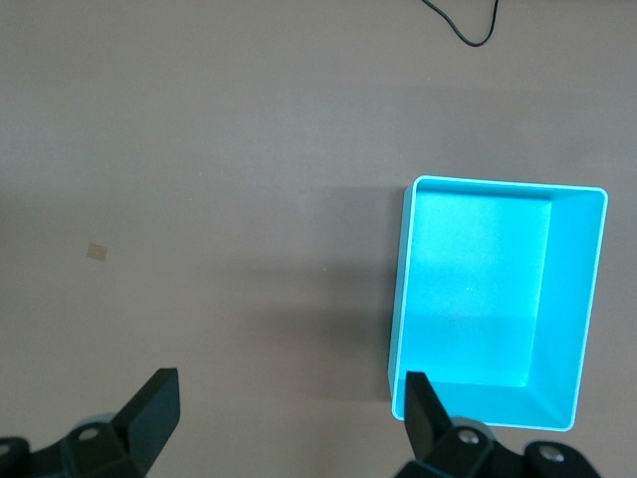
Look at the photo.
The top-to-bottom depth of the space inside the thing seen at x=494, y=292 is 0.10 m.
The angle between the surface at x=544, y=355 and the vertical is 1°.
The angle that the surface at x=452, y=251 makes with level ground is 0°.
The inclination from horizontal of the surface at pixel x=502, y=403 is 87°.
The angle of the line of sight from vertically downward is 5°.
